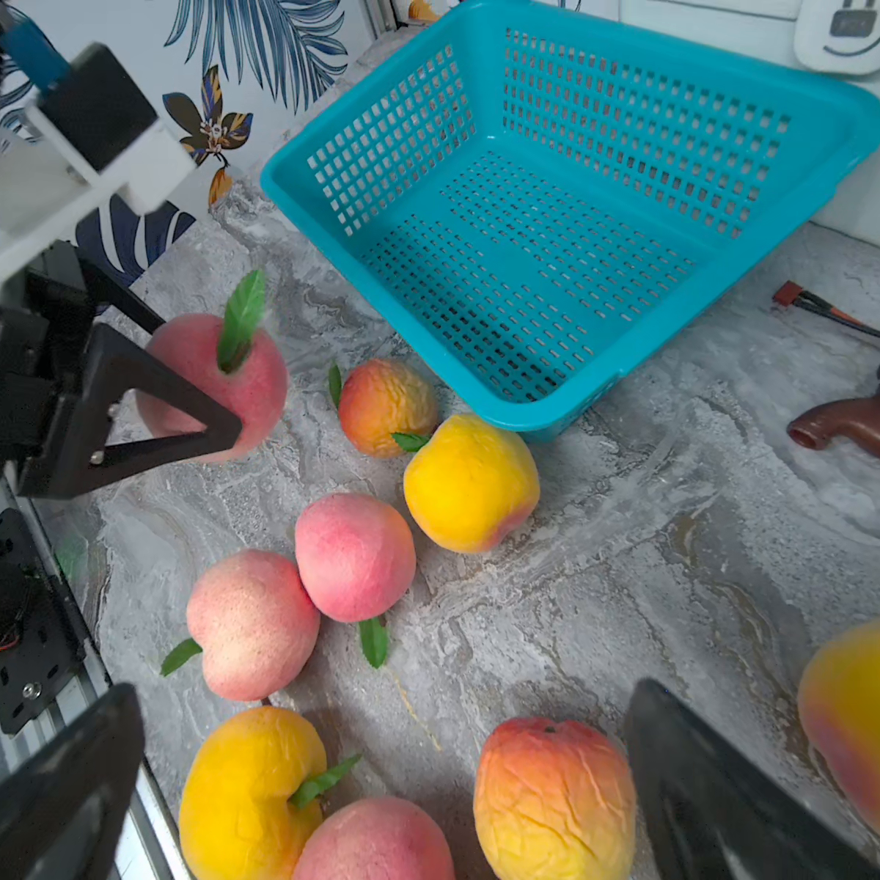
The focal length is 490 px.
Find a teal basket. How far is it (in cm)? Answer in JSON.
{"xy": [560, 169], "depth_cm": 45.1}
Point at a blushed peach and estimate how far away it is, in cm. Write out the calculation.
Pixel: (379, 841)
Opposite edges: (309, 838), (444, 838)
Size in pixels = 444 - 309 = 135 px
Real size ~ 6.4 cm
Distance from the camera = focal length * real size / size in pixels = 490 * 6.4 / 135 = 23.2 cm
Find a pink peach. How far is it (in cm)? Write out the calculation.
Pixel: (355, 551)
Opposite edges: (299, 570), (412, 540)
Size in pixels = sqrt((412 - 299)**2 + (570 - 540)**2) = 117 px
Real size ~ 6.9 cm
Distance from the camera = focal length * real size / size in pixels = 490 * 6.9 / 117 = 28.9 cm
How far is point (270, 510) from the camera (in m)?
0.399
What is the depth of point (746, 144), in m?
0.311
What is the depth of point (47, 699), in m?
0.380
